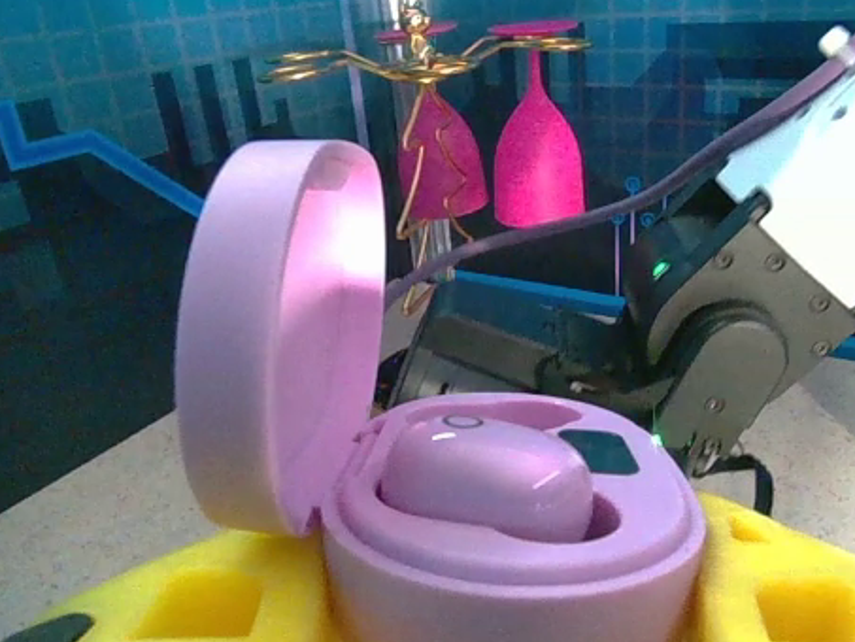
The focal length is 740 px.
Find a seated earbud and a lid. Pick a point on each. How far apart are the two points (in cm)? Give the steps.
Seated earbud: pixel (461, 467), depth: about 7.5 cm
Lid: pixel (272, 420), depth: about 6.8 cm
Gap across the image: about 1.8 cm
Depth gap = 7.5 - 6.8 = 0.7 cm
Total distance = sqrt(gap across the image^2 + depth gap^2) = sqrt(1.8^2 + 0.7^2) = 1.9 cm
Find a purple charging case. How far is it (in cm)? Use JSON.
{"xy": [487, 627], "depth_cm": 6.5}
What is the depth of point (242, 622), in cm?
7.3
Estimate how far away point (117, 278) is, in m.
0.619
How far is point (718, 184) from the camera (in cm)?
27.8
